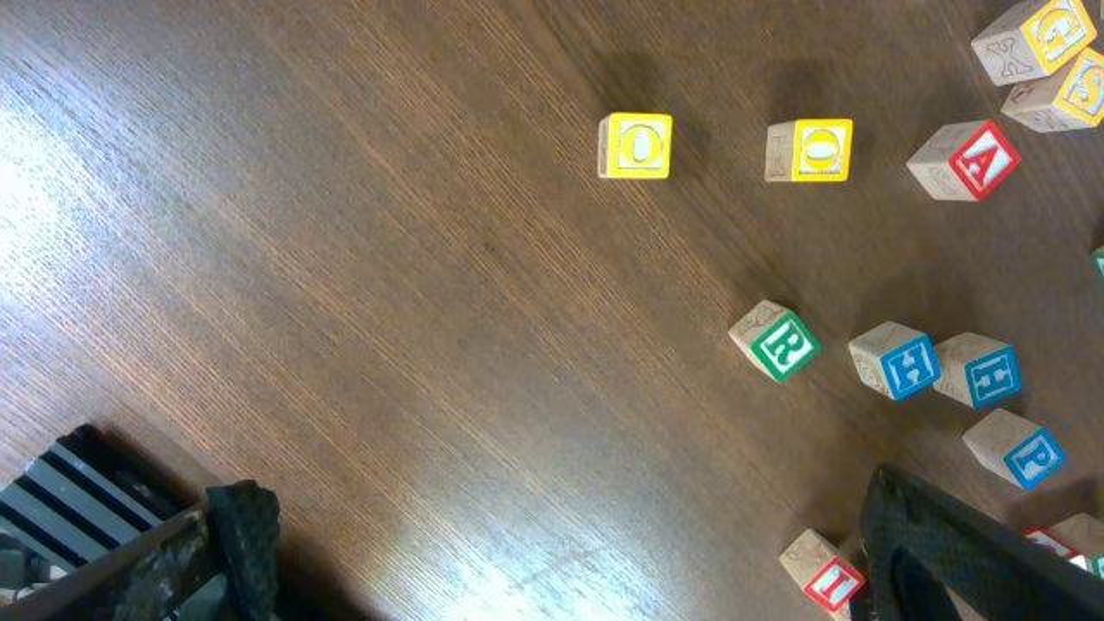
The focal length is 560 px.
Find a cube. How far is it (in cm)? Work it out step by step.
Location: (806, 140)
Edges: (809, 119), (809, 181)
Size in pixels = 181 - 119 = 62 px
Actual size ≈ 3.0 cm
Distance from the camera = focal length · actual size / size in pixels = 560 · 3.0 / 62 = 27.1 cm
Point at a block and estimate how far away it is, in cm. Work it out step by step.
Location: (1013, 447)
Edges: (989, 468), (1041, 428)
Size in pixels = √((1041 - 989)² + (468 - 428)²) = 66 px
Actual size ≈ 3.8 cm
Distance from the camera = focal length · actual size / size in pixels = 560 · 3.8 / 66 = 32.2 cm
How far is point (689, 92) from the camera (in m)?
0.297
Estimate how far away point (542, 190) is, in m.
0.301
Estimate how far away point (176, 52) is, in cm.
27.1
